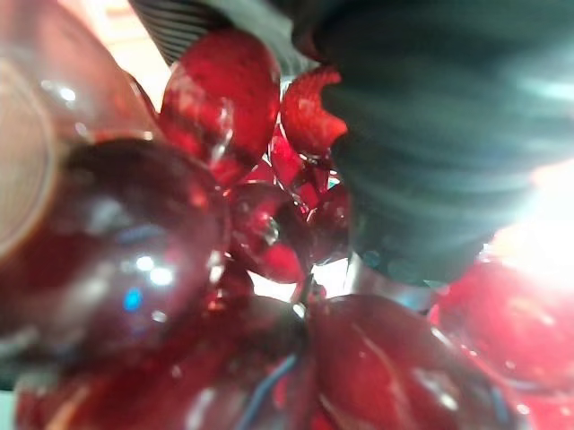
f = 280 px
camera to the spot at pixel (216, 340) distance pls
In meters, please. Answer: 0.060 meters
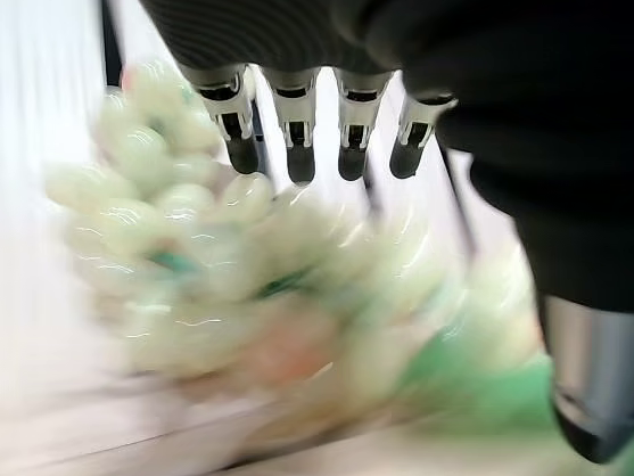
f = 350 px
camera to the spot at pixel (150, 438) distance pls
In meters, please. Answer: 0.164 meters
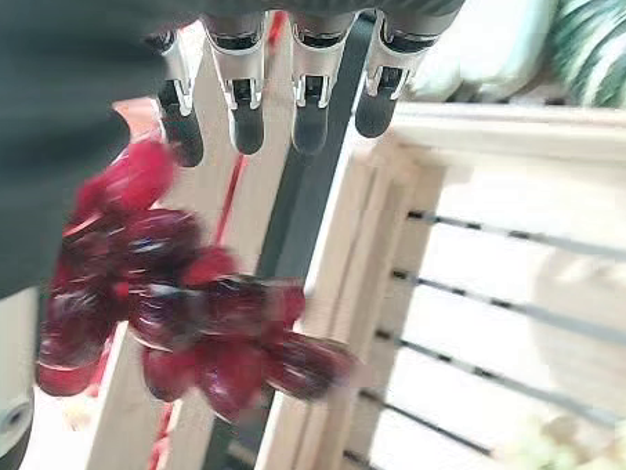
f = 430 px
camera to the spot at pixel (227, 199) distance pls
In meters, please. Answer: 0.426 meters
